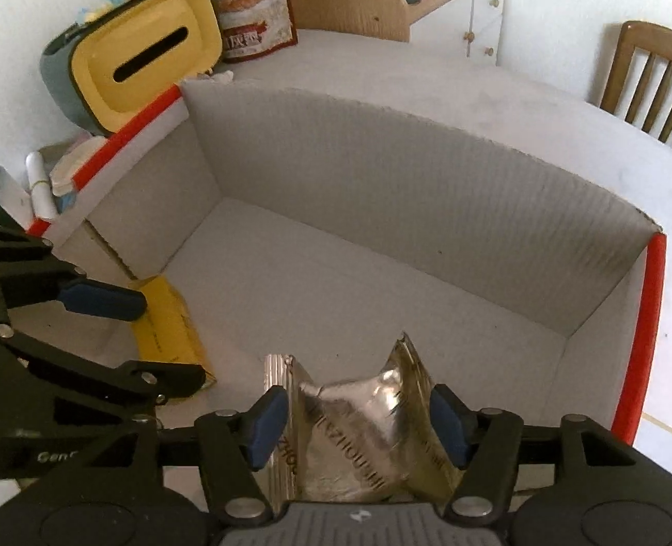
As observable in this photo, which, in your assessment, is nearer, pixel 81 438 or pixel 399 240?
pixel 81 438

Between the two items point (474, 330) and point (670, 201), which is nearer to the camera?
point (474, 330)

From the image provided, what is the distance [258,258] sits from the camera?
10.19 inches

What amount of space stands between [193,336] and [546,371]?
0.682 feet

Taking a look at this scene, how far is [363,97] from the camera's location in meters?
0.353

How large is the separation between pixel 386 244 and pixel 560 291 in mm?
106

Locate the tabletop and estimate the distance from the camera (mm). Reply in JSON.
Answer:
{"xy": [544, 112], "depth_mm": 319}

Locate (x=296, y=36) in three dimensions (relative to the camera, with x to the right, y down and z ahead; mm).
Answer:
(-54, -307, 433)

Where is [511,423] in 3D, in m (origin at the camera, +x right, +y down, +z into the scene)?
(0.042, 0.036, 0.082)

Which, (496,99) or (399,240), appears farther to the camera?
(496,99)

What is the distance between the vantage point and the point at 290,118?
0.196 meters

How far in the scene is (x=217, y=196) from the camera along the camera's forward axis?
290 millimetres

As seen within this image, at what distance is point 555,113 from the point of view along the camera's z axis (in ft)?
1.040

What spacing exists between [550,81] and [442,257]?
0.976 metres

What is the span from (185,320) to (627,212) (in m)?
0.233

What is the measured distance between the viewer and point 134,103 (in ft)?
1.133

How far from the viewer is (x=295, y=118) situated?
19.4 centimetres

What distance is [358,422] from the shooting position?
0.154m
